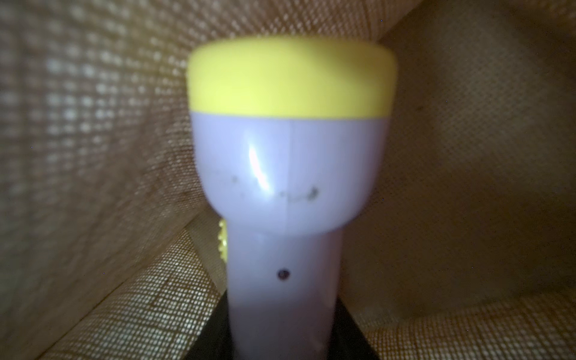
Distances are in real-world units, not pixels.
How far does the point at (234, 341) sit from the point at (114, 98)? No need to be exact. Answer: 0.07 meters
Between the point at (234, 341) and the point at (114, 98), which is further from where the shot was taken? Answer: the point at (234, 341)
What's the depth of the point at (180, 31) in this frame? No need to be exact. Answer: 0.05 meters
